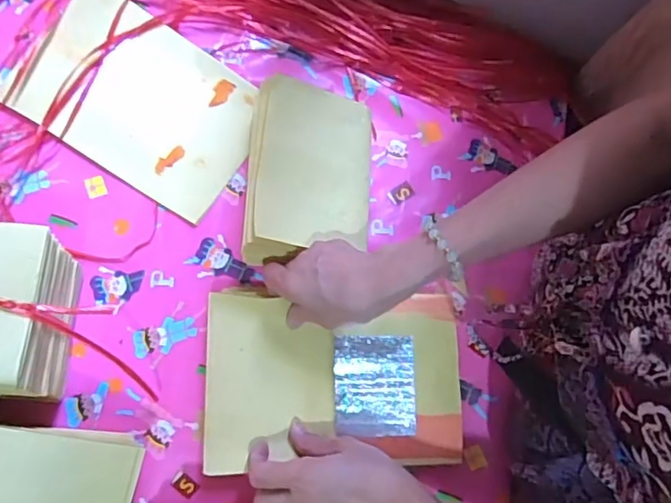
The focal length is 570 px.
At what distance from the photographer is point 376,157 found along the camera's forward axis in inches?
24.34

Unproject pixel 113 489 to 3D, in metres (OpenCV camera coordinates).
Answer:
(-0.191, 0.205, 0.490)

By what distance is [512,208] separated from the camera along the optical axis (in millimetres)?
406

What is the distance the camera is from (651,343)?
293 millimetres

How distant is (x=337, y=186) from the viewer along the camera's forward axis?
1.777 feet

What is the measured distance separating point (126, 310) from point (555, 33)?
55.2 centimetres

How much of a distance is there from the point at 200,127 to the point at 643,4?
470 millimetres

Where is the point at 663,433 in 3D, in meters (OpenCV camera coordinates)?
(0.152, 0.085, 0.264)

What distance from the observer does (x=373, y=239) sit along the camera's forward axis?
0.597 metres

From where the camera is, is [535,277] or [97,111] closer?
[535,277]

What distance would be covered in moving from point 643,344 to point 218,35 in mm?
521

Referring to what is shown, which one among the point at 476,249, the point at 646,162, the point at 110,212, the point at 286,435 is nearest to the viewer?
the point at 646,162

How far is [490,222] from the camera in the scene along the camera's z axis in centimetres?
41.1

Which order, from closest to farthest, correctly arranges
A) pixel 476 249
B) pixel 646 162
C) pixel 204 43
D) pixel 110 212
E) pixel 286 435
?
pixel 646 162 → pixel 476 249 → pixel 286 435 → pixel 110 212 → pixel 204 43

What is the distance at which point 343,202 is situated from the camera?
541 millimetres

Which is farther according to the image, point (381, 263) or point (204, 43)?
point (204, 43)

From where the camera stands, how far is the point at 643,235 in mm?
326

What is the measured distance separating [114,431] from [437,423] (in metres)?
0.296

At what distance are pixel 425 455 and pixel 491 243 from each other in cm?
22.7

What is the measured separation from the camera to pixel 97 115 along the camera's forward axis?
22.88 inches

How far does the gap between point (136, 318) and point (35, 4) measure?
13.84 inches

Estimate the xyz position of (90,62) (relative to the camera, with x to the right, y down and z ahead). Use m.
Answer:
(-0.252, -0.195, 0.584)

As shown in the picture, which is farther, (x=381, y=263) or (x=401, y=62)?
(x=401, y=62)
